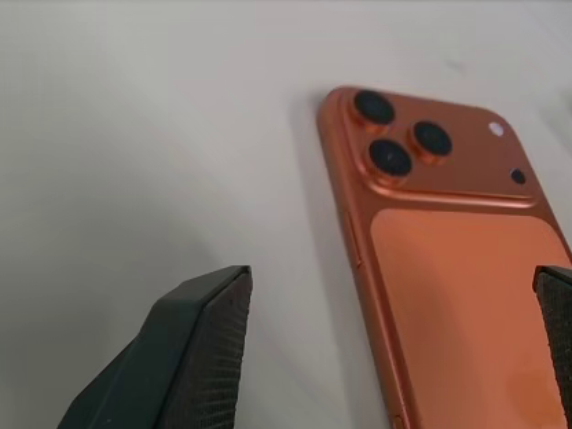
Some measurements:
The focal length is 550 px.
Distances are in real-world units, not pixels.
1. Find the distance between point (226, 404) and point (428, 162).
4.3 in
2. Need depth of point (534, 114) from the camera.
8.9 in
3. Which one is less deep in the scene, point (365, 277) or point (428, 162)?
Point (365, 277)
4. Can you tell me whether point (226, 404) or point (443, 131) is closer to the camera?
Point (226, 404)
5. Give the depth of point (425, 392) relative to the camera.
5.0 in
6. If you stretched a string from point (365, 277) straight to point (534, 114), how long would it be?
5.3 in
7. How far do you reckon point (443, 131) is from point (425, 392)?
3.4 in
